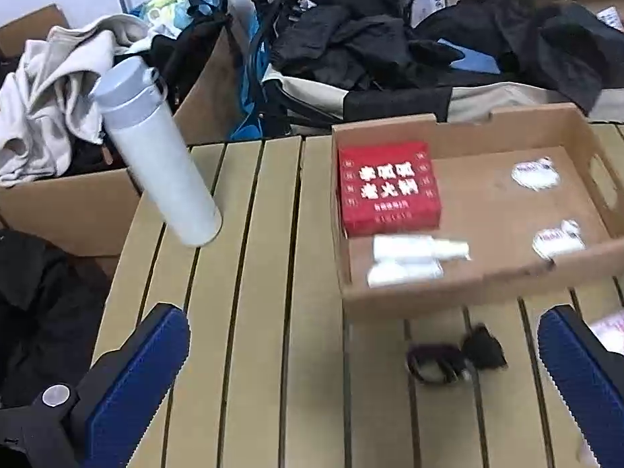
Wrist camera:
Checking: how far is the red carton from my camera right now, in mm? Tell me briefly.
449 mm, roughly.

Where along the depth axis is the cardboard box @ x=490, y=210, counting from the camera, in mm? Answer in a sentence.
Its depth is about 460 mm.

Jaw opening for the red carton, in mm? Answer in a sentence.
I'd put it at 105 mm.

